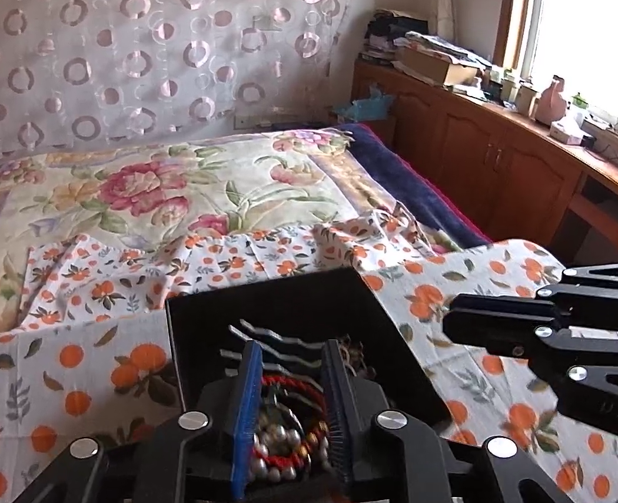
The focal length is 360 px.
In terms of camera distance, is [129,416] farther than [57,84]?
No

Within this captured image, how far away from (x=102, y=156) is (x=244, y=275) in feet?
2.619

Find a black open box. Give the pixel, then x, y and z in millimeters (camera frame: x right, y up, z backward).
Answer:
(341, 300), at (22, -33, -245)

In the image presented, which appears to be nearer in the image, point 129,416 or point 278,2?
point 129,416

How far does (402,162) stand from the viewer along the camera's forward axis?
4.054ft

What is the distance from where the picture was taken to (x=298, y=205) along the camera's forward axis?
0.936 m

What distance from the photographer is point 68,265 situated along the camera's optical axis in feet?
2.076

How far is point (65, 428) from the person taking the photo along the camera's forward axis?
176mm

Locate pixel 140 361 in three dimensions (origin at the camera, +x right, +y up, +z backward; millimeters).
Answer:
(-119, -78, -229)

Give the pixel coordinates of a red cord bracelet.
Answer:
(291, 383)

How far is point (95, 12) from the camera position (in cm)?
125.1

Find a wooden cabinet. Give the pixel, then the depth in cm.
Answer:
(482, 144), 138.7 cm

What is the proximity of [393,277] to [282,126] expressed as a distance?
1891 millimetres

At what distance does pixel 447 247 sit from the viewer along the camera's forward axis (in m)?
0.872

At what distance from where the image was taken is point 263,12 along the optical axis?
1.630 metres

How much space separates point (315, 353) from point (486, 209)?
57.65 inches

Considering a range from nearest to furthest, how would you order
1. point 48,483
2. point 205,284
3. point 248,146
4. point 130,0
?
point 48,483 → point 205,284 → point 248,146 → point 130,0

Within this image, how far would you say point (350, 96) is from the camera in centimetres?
214.3

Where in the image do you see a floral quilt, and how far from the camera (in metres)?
[152,191], 0.933 metres

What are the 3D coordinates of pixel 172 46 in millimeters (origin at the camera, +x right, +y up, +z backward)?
(-690, 1064, -1555)

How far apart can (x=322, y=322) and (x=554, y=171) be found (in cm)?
128.7
